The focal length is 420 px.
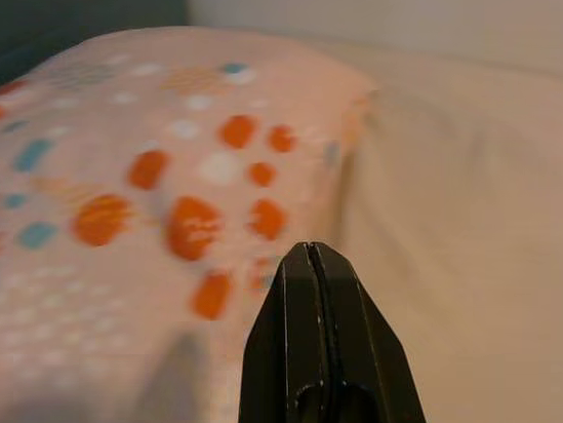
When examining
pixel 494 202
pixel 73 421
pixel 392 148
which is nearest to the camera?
pixel 73 421

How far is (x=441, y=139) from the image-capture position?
527 millimetres

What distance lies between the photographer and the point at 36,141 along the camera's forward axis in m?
0.263

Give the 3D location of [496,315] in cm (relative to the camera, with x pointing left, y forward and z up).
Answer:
(-16.7, 33.0, -8.1)

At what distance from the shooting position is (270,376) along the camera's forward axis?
0.069 m

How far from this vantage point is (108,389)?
0.185m

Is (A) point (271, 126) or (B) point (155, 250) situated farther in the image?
(A) point (271, 126)

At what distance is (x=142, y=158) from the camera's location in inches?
10.21

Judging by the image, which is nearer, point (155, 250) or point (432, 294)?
point (155, 250)

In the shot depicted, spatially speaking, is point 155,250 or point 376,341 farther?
point 155,250

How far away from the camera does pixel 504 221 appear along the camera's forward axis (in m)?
0.414

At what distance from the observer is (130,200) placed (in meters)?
0.241

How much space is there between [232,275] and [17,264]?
0.107 m

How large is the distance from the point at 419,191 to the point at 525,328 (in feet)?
0.558

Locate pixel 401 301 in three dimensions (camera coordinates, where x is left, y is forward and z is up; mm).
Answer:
(-96, 341, -72)

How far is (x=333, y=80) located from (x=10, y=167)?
313 millimetres

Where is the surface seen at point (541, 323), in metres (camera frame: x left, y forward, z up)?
(-0.199, 0.325, -0.086)

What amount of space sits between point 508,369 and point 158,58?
0.365 metres

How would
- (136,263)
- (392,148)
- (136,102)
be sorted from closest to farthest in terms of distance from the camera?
1. (136,263)
2. (136,102)
3. (392,148)

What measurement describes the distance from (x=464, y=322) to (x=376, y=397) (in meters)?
0.294

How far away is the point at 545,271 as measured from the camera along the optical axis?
1.197 feet

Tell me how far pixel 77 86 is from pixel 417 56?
64.8cm

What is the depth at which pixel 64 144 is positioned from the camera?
0.262 meters
